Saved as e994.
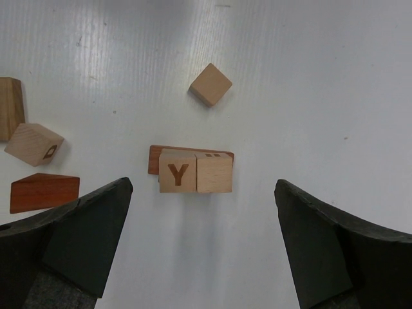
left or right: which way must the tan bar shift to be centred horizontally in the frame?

right

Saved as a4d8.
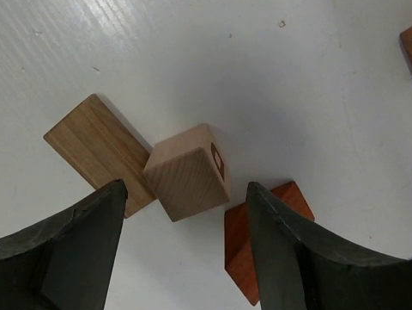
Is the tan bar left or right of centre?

left

